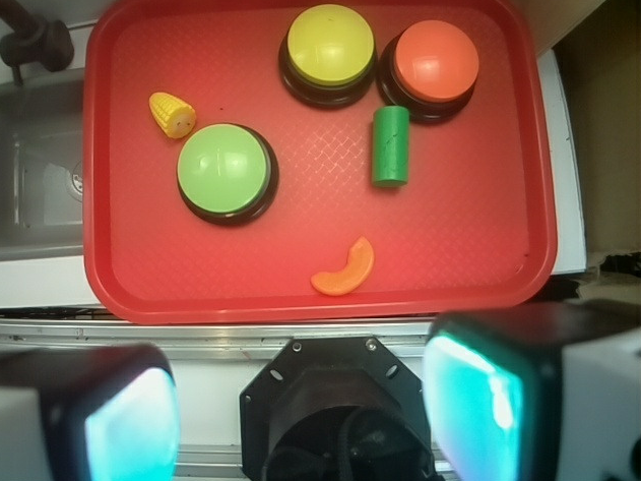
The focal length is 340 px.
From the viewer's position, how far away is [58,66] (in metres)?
0.293

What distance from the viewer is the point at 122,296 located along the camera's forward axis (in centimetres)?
27.4

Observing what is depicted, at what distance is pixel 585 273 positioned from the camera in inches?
12.33

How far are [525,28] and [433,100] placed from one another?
14.1cm

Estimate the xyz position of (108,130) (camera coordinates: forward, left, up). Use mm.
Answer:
(285, 191, 99)

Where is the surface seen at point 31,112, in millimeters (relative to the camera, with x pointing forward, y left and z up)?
(321, 310, 139)

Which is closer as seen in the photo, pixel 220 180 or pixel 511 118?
pixel 220 180

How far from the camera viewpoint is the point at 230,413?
278mm

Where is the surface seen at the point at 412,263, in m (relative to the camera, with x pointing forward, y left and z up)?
(0.294, -0.080, -0.020)

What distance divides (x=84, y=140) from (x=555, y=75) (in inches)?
17.61

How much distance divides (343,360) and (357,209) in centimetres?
12.7

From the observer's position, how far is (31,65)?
0.290m

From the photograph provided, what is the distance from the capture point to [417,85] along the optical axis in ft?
0.898

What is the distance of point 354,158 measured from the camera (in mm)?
297

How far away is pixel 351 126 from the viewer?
29.9cm

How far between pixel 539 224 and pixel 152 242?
1.120 ft

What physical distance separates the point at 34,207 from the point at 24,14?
19.6 centimetres

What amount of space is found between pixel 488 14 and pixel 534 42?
5.3 centimetres

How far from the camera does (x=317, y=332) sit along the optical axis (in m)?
0.281
